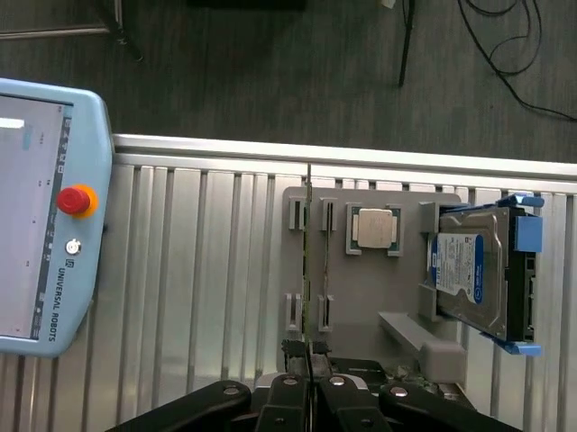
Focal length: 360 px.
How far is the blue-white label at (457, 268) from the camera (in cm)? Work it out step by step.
True size ≈ 5.8 cm
Edge pixels: (457, 294), (459, 233)
Size in the image = √((459 − 457)² + (294 − 233)²) = 61 px
Distance from the camera = focal length × true size / size in the image = 360 × 5.8 / 61 = 34.2 cm
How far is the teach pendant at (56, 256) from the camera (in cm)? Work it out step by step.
True size ≈ 29.4 cm
Edge pixels: (56, 86), (56, 355)
Size in the image = 355 − 86 = 269 px
Distance from the camera = focal length × true size / size in the image = 360 × 29.4 / 269 = 39.3 cm
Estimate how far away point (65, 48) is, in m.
1.268
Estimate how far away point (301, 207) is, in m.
0.394
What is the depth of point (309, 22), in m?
1.285
